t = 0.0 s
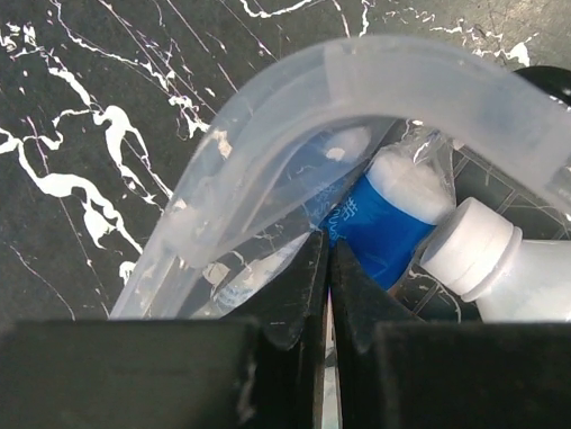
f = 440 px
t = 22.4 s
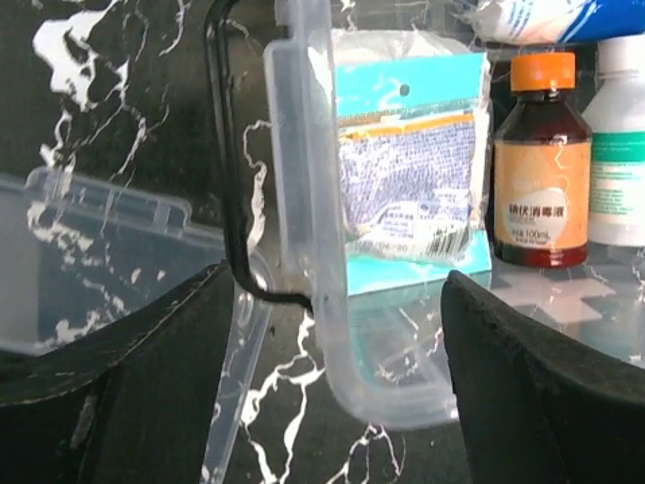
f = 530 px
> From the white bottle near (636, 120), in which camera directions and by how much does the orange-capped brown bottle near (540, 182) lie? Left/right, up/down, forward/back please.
Left 4.6 cm, down 2.9 cm, back 0.3 cm.
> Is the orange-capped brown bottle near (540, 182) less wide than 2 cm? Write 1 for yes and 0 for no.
0
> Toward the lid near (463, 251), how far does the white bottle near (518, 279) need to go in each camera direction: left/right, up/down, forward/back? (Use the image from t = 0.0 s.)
Left 1.5 cm, up 0.8 cm, forward 0.5 cm.
